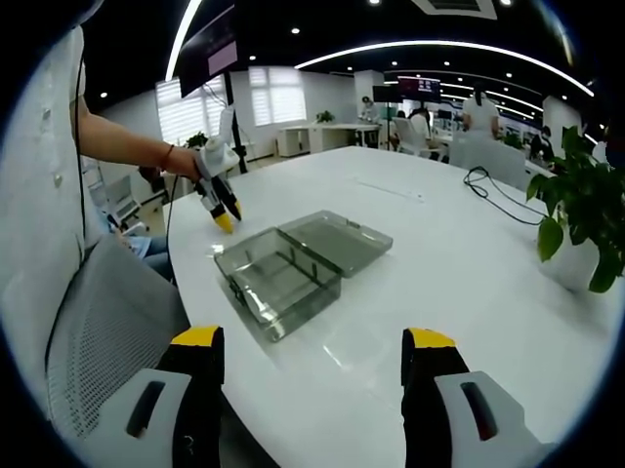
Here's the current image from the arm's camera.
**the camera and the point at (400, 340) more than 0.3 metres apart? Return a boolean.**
false

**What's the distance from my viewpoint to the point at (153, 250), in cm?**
That's 89.0 centimetres.

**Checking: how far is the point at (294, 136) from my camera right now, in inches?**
Its depth is about 178.6 inches.

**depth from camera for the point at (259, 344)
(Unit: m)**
0.212 metres.

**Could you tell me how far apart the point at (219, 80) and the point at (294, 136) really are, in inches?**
That's roughly 97.1 inches.

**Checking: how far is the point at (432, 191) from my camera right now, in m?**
Around 0.550 metres.

